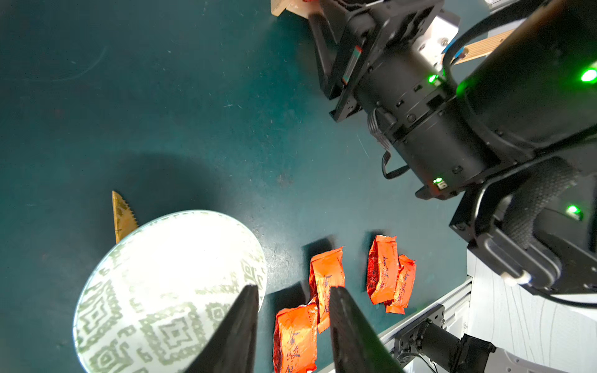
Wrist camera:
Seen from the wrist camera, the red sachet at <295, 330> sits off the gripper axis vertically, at 0.162 m down.
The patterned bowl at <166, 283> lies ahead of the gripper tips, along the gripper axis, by 0.058 m.
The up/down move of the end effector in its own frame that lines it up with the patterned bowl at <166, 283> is 0.063 m down.
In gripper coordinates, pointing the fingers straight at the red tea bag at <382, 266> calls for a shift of 0.137 m right and 0.172 m down.
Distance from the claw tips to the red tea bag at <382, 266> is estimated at 0.280 m.
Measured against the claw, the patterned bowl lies left.
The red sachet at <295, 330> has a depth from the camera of 0.237 m.
